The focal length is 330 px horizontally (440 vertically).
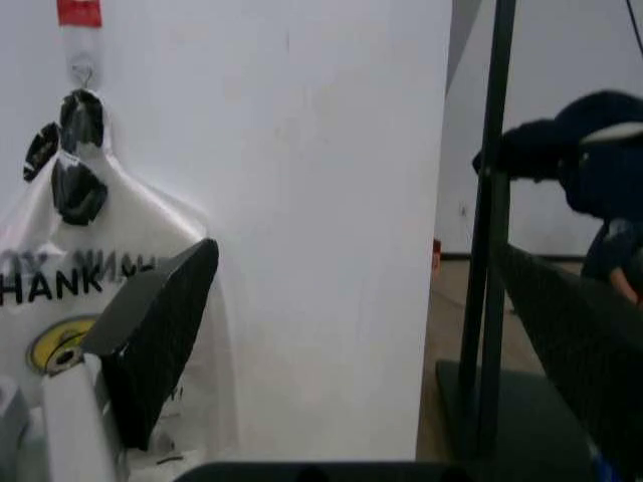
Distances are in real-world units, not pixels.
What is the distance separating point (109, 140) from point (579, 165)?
2.918 feet

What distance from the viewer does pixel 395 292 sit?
52.8 cm

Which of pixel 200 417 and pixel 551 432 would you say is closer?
pixel 200 417

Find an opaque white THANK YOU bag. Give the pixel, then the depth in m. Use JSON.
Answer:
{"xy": [70, 280], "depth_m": 0.428}

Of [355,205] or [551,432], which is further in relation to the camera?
[551,432]

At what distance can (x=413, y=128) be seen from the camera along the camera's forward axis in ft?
1.619

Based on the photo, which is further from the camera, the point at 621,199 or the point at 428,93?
the point at 621,199

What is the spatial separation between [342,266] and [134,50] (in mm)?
360

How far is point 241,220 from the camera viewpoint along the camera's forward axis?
47.3 centimetres

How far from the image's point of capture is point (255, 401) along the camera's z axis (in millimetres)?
514

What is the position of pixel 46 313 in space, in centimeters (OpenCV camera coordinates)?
(-34.9, 6.9, 41.8)

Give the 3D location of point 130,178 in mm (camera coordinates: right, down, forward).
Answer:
(-251, -64, 434)

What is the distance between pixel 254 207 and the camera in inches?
18.67

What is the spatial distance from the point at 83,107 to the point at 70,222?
11.0 centimetres

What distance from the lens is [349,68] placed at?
467 millimetres

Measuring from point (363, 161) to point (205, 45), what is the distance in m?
0.248

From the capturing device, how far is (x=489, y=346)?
77.2 centimetres

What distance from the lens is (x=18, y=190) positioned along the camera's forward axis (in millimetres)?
426
